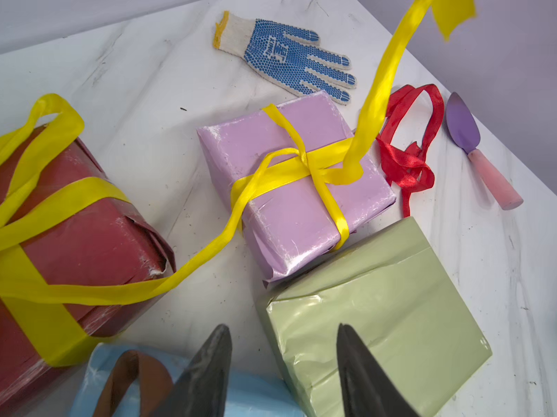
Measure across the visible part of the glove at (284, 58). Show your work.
True size ≈ 21.8 cm
Endpoints: (213, 41), (350, 74)
Apparent size = √((350 - 213)² + (74 - 41)²) = 141 px
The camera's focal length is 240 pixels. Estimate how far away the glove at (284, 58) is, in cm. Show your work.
Distance from the camera = focal length × true size / apparent size = 240 × 21.8 / 141 = 37.1 cm
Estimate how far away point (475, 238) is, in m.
0.338
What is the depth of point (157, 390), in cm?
12.6
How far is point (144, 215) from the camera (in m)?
0.233
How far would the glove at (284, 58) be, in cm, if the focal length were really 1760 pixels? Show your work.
Distance from the camera = focal length × true size / apparent size = 1760 × 21.8 / 141 = 272.1 cm
